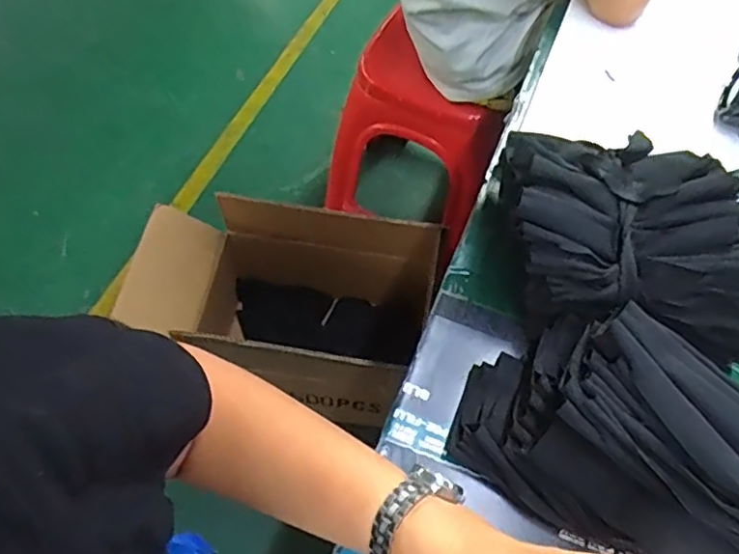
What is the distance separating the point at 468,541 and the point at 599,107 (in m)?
0.496

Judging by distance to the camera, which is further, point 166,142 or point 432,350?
point 166,142

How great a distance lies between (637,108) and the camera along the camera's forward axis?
2.083 feet

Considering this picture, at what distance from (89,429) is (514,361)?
32.8cm

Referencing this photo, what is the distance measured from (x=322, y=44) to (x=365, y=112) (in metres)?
0.625

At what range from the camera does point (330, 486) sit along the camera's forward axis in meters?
0.327

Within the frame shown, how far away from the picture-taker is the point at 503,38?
87.8 centimetres

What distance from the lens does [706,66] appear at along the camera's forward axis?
0.668 meters

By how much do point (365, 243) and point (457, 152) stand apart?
8.85 inches

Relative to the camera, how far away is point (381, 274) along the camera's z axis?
1.197m

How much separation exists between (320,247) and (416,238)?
17.8 cm

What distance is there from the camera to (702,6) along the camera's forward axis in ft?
2.330

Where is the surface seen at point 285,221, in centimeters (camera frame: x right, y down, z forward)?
(-14.1, -9.4, 104.7)

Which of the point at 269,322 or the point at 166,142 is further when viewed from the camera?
the point at 166,142

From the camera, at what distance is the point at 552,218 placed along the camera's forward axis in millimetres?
447

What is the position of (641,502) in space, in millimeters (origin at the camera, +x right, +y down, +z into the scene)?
(174, 144, 389)

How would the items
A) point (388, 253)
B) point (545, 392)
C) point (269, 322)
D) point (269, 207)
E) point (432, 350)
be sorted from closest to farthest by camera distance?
1. point (545, 392)
2. point (432, 350)
3. point (269, 207)
4. point (388, 253)
5. point (269, 322)

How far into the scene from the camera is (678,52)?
2.216ft

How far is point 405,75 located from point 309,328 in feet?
1.880

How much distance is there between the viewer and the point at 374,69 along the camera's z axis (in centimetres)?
102.2

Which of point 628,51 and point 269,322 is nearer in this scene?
point 628,51

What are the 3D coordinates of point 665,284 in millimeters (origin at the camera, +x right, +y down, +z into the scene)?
(213, 5, 439)

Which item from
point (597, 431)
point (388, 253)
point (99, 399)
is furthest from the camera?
point (388, 253)
